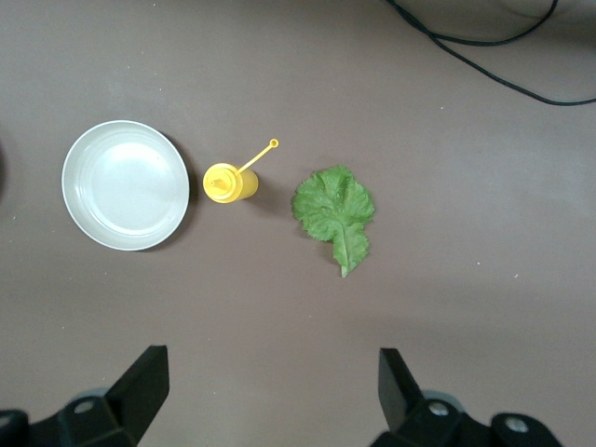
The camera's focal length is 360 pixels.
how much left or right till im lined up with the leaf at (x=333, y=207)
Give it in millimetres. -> right by 65 mm
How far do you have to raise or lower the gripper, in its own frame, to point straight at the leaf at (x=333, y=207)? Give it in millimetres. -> up by 42 mm
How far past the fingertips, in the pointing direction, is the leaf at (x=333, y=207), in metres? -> approx. 0.390 m
